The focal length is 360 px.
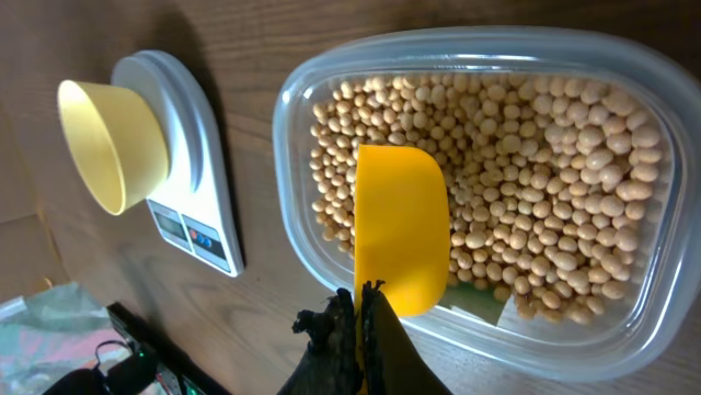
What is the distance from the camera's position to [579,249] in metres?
0.134

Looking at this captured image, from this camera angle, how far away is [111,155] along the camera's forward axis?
36.1 centimetres

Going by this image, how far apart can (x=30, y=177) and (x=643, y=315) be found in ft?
3.810

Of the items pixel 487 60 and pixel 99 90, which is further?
pixel 99 90

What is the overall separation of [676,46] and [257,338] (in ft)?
1.390

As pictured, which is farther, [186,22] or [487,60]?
[186,22]

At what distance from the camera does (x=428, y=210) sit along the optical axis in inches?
4.69

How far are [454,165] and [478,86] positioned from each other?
34mm

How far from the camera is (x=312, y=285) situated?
316 millimetres

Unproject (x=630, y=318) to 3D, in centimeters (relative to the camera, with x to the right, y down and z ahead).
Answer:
(9.1, 3.9, 11.2)

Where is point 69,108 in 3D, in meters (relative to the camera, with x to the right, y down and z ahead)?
(-0.255, -0.080, 0.323)

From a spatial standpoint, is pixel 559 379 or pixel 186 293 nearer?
pixel 559 379

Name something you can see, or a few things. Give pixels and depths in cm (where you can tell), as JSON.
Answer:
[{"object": "bright yellow scoop", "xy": [400, 241], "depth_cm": 11.4}, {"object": "clear plastic tub", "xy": [471, 55]}, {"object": "beans", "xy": [526, 165], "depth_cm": 14.2}]

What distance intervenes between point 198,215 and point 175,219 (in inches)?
2.54

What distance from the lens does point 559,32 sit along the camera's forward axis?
0.326 feet

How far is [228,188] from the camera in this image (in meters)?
0.347

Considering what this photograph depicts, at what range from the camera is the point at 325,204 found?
0.191 meters

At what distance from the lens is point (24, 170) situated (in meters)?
0.871
